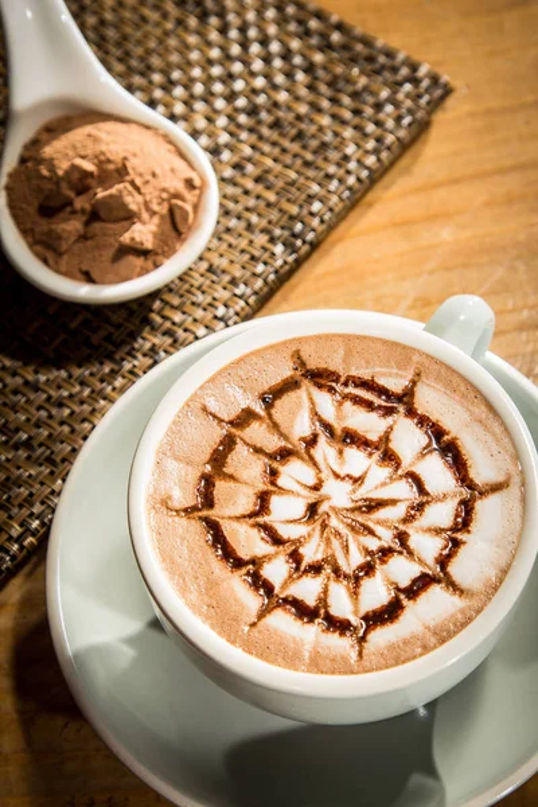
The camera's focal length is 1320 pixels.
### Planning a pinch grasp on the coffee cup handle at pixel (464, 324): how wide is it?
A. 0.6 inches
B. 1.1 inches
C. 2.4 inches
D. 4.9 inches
A. 0.6 inches

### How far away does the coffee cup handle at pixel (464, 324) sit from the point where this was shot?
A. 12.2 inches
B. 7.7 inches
A. 12.2 inches

